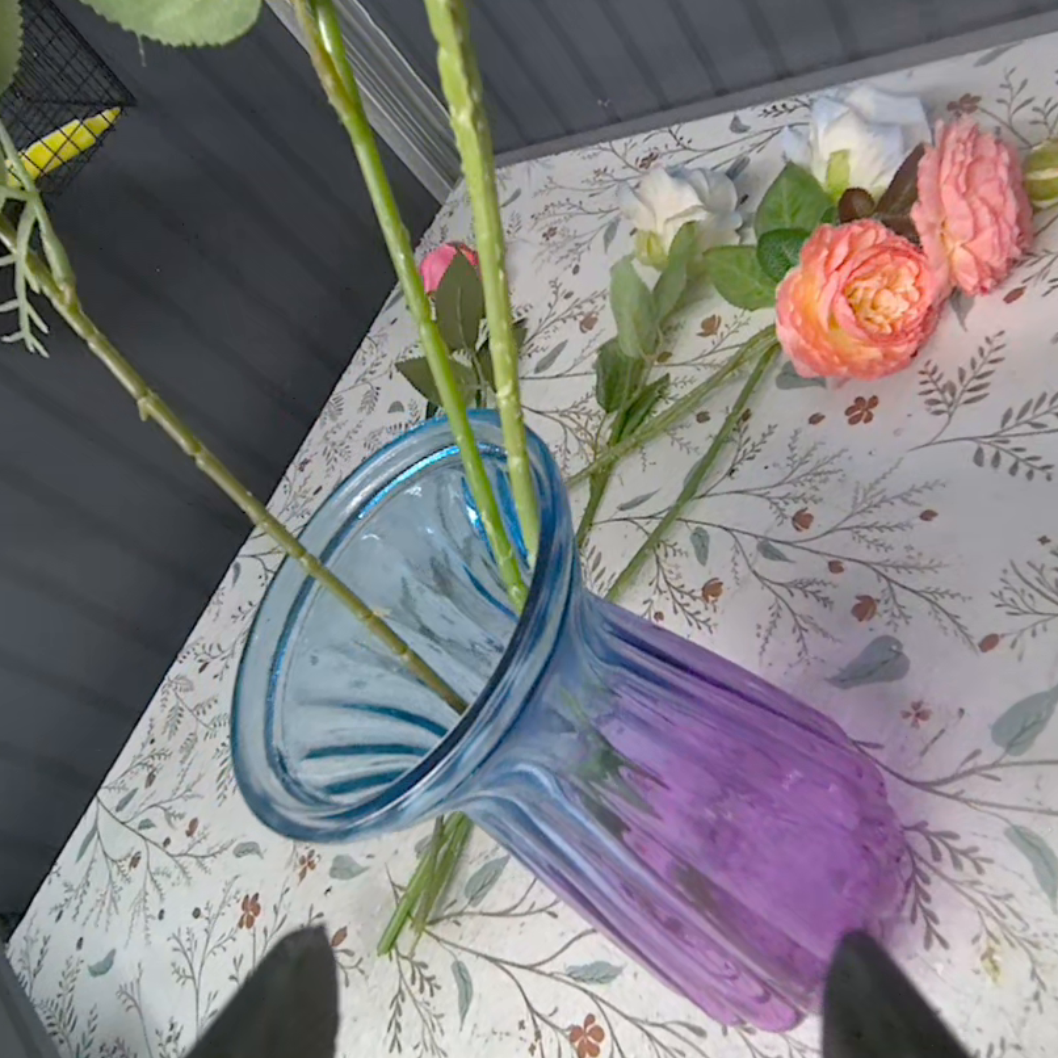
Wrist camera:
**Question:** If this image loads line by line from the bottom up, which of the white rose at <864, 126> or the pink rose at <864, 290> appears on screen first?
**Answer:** The pink rose.

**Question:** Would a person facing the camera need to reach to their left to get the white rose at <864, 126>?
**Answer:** Yes.

